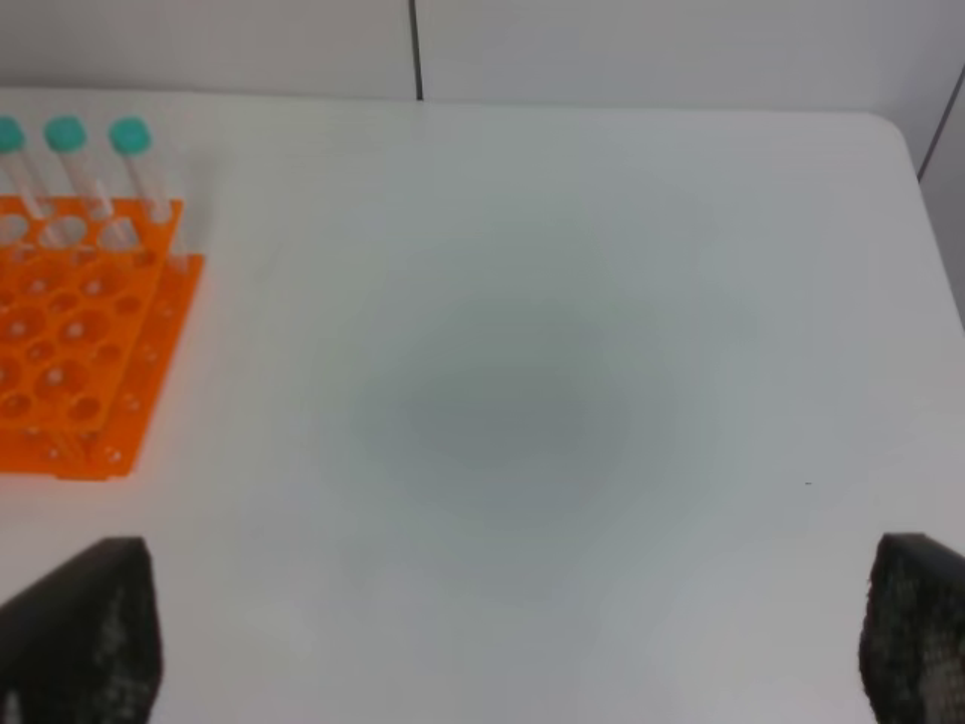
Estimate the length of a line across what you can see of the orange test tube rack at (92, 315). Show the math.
Physical size ~ 14.9 cm
Opposite edges: (101, 222), (101, 478)
Size in pixels = 478 - 222 = 256 px
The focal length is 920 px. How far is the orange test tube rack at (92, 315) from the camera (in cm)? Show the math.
Depth = focal length * physical size / size in pixels = 920 * 14.9 / 256 = 53.5 cm
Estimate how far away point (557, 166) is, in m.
0.663
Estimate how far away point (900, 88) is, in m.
0.686
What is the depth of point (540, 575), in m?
0.470
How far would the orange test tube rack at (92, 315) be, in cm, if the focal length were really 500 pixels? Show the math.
Depth = focal length * physical size / size in pixels = 500 * 14.9 / 256 = 29.1 cm
